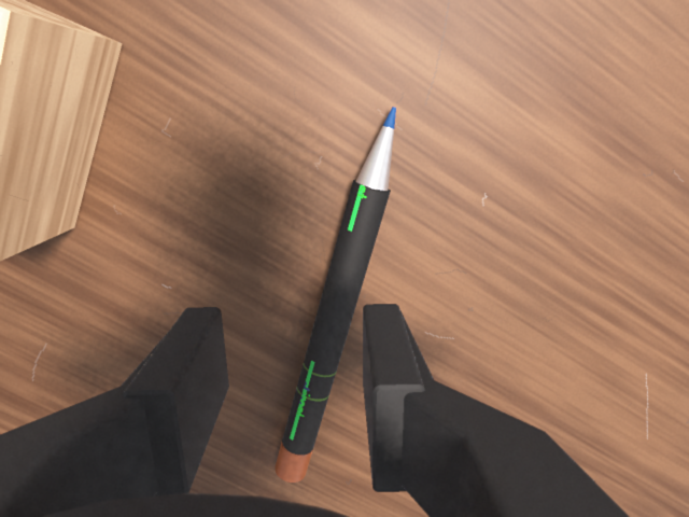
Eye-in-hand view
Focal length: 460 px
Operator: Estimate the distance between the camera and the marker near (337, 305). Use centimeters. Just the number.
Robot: 15.7
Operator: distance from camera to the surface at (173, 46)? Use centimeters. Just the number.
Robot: 14.4
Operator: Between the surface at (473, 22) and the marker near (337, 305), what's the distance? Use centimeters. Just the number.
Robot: 9.9
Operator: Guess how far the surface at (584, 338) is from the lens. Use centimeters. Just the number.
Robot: 17.6
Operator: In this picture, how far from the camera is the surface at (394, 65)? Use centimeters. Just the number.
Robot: 14.6
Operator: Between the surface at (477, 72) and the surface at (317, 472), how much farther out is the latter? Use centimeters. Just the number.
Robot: 4.8
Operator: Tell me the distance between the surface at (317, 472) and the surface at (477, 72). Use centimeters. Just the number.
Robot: 16.5
